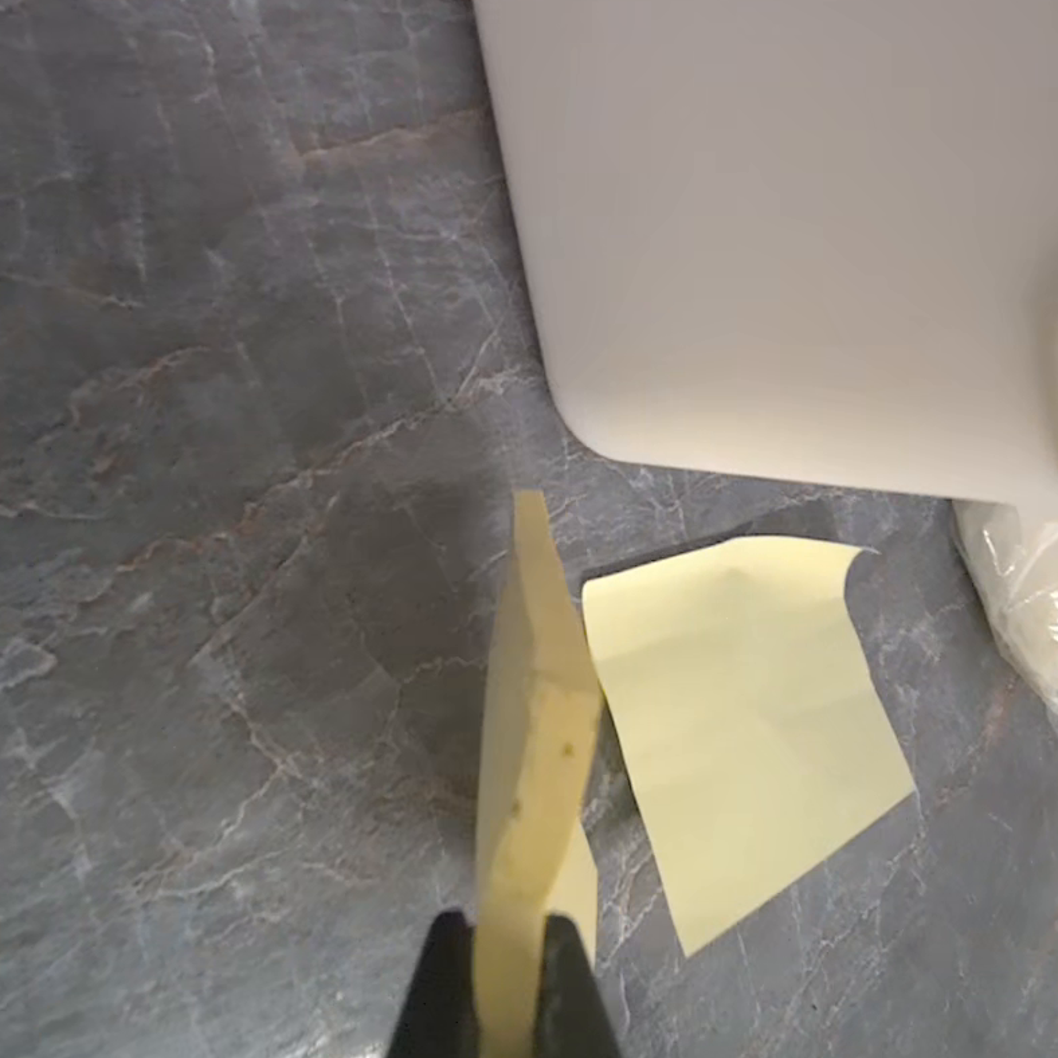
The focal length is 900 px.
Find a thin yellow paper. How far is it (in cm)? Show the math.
Position in the image: (761, 751)
Edges: (710, 546), (806, 871)
Apparent size = sqrt((806 - 710)^2 + (871 - 546)^2) = 339 px
Actual size: about 9.1 cm
Distance = focal length * actual size / apparent size = 900 * 9.1 / 339 = 24.2 cm
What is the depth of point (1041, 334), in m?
0.096
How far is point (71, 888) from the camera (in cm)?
12.9
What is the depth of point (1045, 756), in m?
0.356
